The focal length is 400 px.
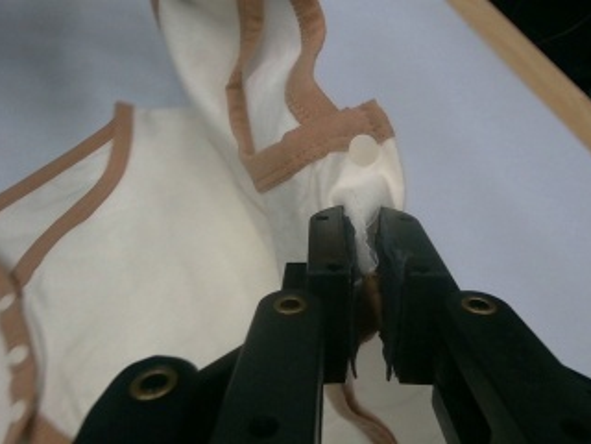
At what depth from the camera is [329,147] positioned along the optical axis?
0.117 meters

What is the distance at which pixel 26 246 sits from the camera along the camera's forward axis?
23.4 cm

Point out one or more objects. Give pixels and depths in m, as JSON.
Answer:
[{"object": "white snap", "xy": [361, 147], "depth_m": 0.114}]

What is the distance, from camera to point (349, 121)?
117 mm

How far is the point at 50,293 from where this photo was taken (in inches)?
8.72

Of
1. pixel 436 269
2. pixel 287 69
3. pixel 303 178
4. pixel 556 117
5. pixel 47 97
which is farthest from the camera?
pixel 556 117

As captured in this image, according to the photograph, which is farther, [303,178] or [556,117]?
[556,117]

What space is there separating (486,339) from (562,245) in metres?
0.280

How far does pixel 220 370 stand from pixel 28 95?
0.315m

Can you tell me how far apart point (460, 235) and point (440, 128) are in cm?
10.6

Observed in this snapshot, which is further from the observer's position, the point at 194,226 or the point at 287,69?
the point at 194,226

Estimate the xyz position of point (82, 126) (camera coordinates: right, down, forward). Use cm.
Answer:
(-14.9, -6.7, 28.8)

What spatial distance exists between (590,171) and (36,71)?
45.6 cm

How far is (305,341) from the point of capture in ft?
0.208

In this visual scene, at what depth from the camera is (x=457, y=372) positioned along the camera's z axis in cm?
6.7

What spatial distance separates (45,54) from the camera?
0.322 m

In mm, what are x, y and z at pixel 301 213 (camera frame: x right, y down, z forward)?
(2, -3, 126)

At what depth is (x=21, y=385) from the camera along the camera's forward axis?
0.637 ft
